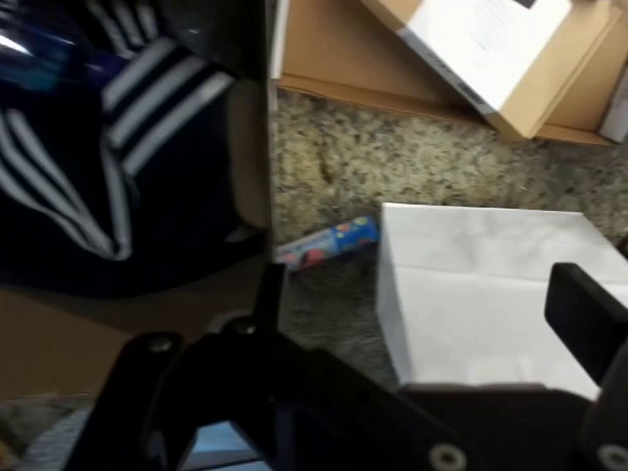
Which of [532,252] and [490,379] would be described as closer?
[490,379]

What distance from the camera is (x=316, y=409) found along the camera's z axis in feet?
0.276

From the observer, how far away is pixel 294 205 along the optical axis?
0.568 m

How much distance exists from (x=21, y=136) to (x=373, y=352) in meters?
0.449

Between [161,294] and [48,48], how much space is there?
0.220 metres

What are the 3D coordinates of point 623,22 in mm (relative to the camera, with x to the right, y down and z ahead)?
(325, -224, 492)

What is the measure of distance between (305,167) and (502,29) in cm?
24.3

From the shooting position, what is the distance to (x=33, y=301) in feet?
1.420

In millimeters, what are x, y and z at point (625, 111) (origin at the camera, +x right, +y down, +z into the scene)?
(347, -138, 522)

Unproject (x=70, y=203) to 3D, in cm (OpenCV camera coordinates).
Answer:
(-20.2, -2.6, 40.7)

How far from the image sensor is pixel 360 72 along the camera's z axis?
50.0cm

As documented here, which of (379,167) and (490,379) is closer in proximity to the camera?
(490,379)

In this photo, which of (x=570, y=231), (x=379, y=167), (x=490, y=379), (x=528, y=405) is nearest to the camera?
(x=528, y=405)

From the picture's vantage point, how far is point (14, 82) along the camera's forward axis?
0.375m

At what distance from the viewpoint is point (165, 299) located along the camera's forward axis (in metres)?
0.446

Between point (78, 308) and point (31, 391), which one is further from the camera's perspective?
point (78, 308)

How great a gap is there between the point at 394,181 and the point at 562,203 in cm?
22.8

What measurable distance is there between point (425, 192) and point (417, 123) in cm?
8.5

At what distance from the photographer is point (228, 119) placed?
32.7cm

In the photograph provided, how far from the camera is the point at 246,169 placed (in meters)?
0.331

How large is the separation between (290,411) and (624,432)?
2.24 inches

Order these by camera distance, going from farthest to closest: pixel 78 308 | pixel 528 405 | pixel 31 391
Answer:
pixel 78 308 → pixel 31 391 → pixel 528 405

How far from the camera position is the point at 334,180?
1.831 feet
